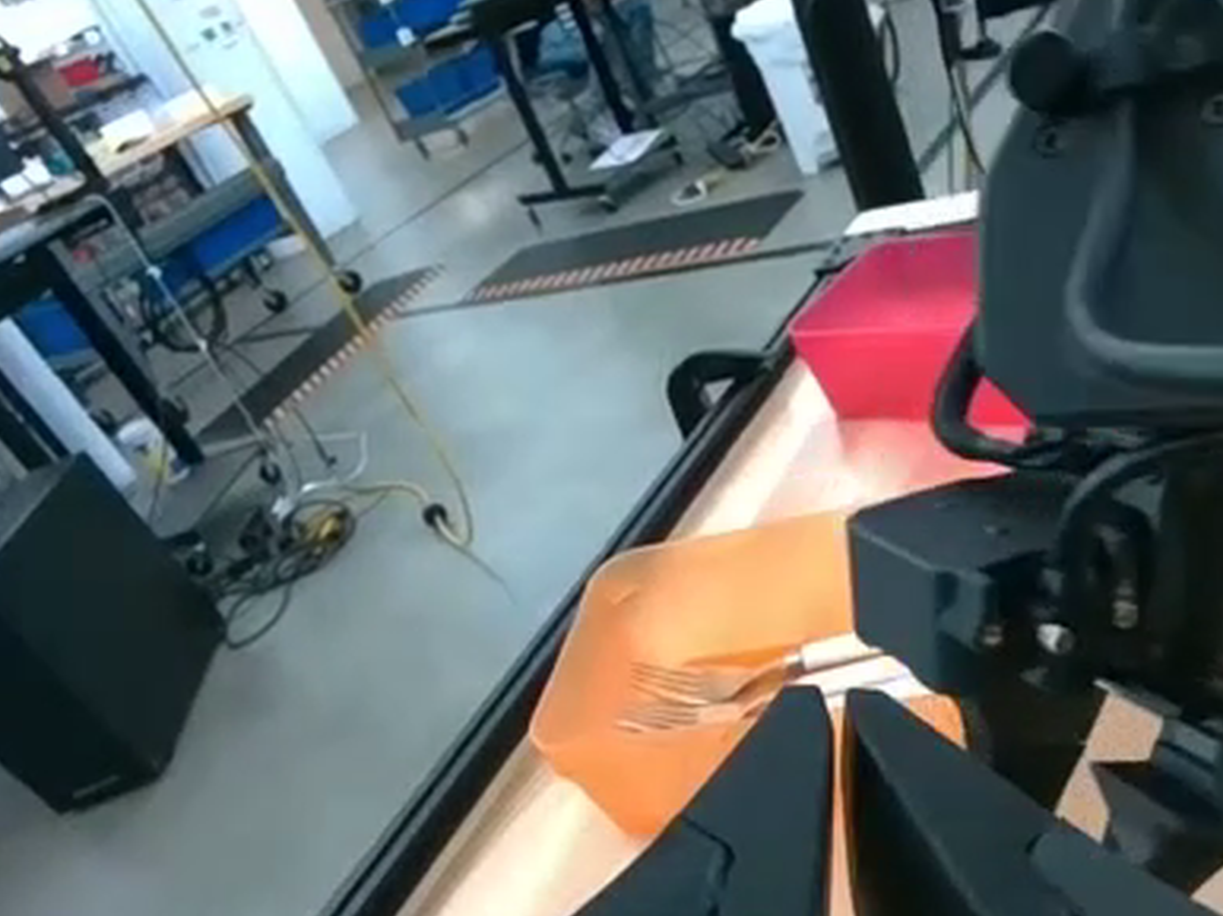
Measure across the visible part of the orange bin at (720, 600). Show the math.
Real size: about 16.2 cm
Opposite edges: (560, 773), (802, 517)
Apparent size = sqrt((802 - 560)^2 + (773 - 517)^2) = 352 px
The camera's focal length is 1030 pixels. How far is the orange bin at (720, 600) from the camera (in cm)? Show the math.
Distance from the camera = focal length * real size / apparent size = 1030 * 16.2 / 352 = 47.4 cm
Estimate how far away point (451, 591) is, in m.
2.48
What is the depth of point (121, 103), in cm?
489.7
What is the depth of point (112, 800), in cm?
227.0
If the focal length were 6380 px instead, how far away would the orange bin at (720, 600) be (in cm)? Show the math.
Distance from the camera = focal length * real size / apparent size = 6380 * 16.2 / 352 = 293.6 cm
